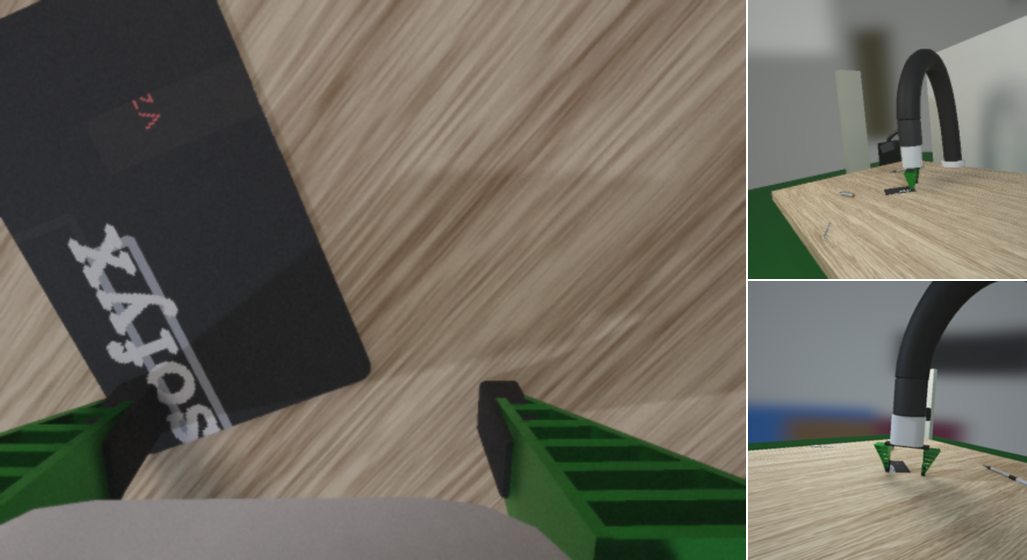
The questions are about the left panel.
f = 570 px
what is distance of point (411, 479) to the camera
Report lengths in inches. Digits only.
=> 5.0
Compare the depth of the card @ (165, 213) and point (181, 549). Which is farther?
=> card @ (165, 213)
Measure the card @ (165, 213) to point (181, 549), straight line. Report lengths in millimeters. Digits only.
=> 74
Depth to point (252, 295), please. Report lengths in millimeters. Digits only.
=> 112
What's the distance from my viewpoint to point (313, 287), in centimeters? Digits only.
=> 11.2
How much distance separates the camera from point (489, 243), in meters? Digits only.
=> 0.110
